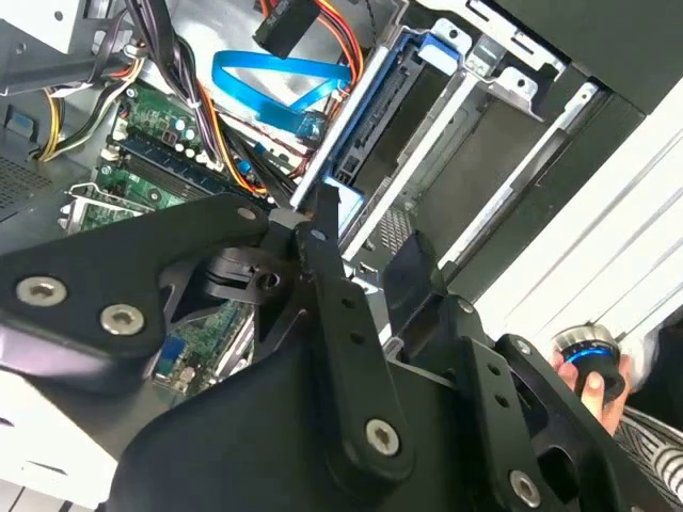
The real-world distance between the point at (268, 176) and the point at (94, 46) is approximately 5.1 inches.
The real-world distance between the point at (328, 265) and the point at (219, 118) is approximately 8.6 inches.
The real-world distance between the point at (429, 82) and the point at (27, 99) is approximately 13.1 inches.
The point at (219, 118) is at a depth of 11.2 inches.
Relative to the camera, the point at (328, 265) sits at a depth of 4.1 inches.
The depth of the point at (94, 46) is 10.1 inches.
